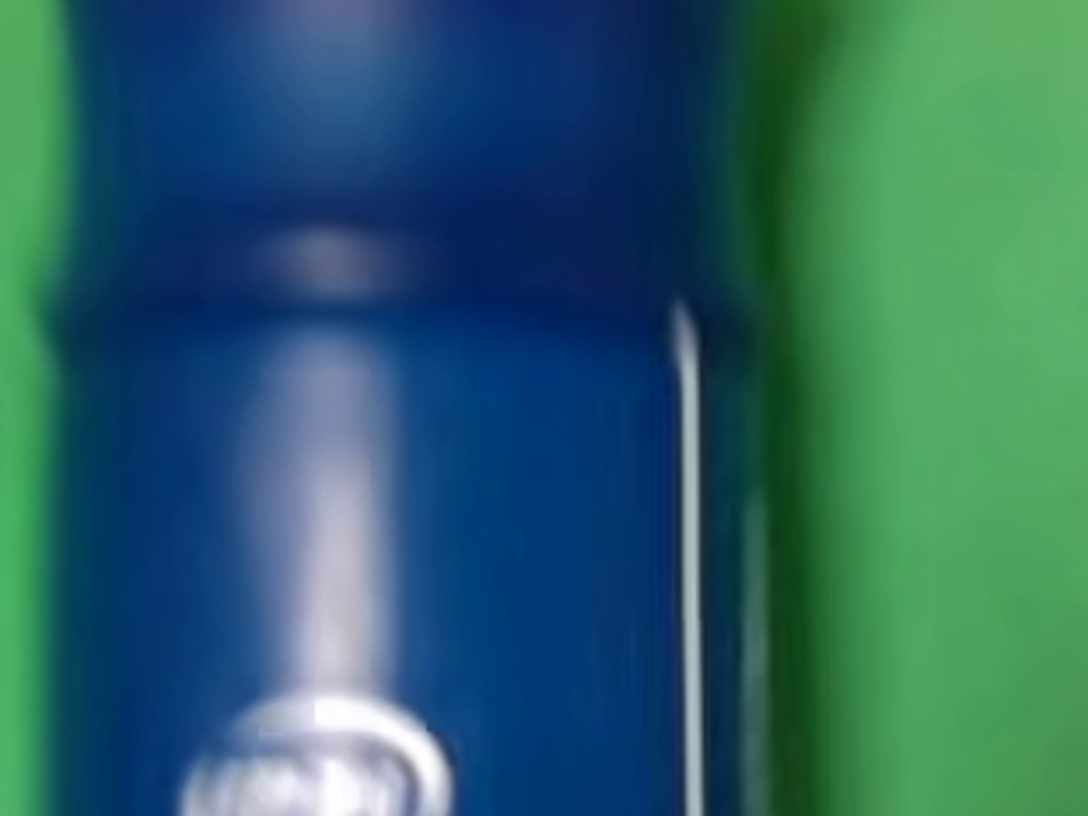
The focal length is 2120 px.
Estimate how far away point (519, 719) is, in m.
0.122
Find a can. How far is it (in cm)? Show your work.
Position in the image: (400, 635)
Edge pixels: (50, 563), (753, 563)
Size in the image = 753 − 50 = 703 px
Actual size ≈ 4.4 cm
Depth = focal length × actual size / size in the image = 2120 × 4.4 / 703 = 13.3 cm
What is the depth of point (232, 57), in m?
0.129
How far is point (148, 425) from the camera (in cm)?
12.6
